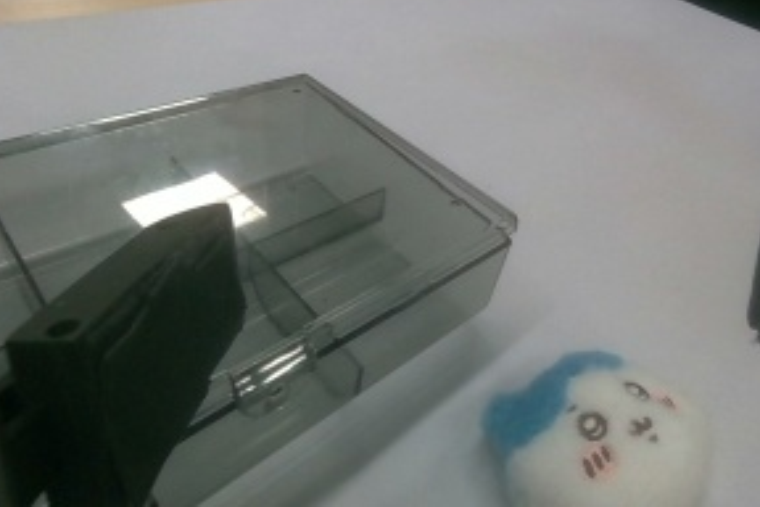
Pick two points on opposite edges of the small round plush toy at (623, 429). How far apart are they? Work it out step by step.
Physical size ~ 6.4 cm
Edges: (486, 429), (705, 429)
Size in pixels = 705 - 486 = 219 px
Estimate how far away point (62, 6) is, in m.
0.411
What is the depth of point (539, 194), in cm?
29.4
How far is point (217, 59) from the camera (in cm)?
34.6
